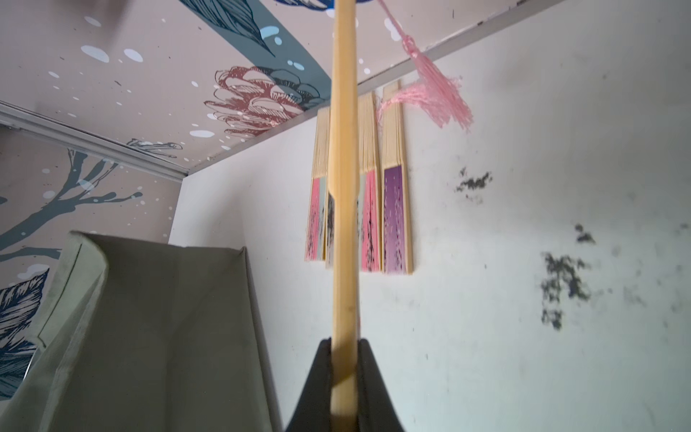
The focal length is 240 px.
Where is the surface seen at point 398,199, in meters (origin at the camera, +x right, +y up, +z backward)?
(0.056, 0.014, -0.244)

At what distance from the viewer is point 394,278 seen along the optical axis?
9.40 inches

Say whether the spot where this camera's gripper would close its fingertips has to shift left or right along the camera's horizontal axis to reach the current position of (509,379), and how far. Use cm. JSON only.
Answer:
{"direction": "right", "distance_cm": 11.6}

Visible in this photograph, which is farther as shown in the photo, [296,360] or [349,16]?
[296,360]

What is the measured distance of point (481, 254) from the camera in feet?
0.647

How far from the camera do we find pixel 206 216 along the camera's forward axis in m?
0.553

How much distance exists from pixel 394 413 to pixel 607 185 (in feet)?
0.657

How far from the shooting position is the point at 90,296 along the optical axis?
25.1 centimetres

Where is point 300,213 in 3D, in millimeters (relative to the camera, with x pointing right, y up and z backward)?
(-61, 1, -348)

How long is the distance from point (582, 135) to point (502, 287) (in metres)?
0.117

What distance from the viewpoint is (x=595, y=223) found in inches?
6.32

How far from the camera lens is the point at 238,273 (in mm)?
382

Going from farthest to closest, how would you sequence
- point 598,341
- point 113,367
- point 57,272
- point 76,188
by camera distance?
point 76,188
point 57,272
point 113,367
point 598,341

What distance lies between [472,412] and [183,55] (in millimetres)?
519

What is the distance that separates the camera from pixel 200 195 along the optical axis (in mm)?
598

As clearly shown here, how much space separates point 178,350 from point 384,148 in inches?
13.07

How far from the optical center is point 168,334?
0.294 meters

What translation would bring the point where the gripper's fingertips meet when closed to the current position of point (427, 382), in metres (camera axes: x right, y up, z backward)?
(0.069, -0.080, -0.106)

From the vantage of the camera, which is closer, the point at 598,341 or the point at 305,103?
the point at 598,341

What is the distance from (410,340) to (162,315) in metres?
0.294

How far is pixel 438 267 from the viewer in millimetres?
215

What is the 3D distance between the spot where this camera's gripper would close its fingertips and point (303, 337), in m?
0.223

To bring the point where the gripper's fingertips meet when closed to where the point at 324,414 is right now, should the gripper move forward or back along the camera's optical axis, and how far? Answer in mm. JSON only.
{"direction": "back", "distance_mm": 33}

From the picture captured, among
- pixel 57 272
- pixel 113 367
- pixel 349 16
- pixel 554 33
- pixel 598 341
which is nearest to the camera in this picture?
pixel 349 16

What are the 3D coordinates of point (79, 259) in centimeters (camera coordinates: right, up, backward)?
(-29.5, -4.8, -27.1)

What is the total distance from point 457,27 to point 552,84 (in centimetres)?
12.9

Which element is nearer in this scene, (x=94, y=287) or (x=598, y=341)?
(x=598, y=341)
